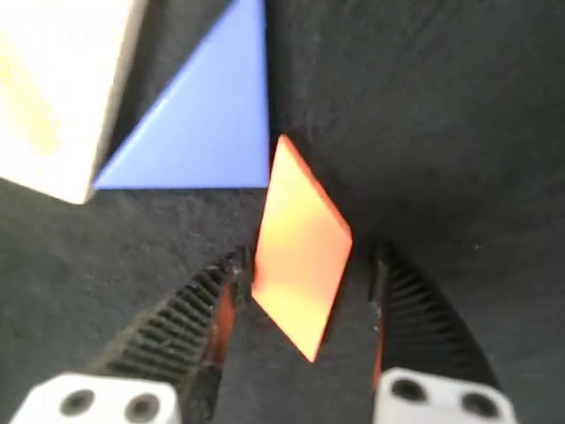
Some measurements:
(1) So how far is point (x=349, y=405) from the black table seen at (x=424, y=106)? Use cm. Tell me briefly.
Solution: Estimated: 11.1 cm.
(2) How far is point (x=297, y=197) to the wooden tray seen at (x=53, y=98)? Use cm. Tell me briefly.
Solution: I'd say 6.4 cm.
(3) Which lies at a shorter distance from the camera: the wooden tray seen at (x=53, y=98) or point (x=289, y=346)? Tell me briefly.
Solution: The wooden tray seen at (x=53, y=98) is nearer the lens.
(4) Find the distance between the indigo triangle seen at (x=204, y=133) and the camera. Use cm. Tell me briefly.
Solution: Approximately 9.8 cm.
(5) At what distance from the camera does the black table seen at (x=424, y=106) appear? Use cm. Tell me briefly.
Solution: It's about 10.1 cm away.
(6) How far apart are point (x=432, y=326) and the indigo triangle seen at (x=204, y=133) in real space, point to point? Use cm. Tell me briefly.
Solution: Somewhere around 7.0 cm.
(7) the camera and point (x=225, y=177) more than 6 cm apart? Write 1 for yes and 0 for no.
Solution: 1
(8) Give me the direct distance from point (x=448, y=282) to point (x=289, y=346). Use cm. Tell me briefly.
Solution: Straight line: 5.7 cm.
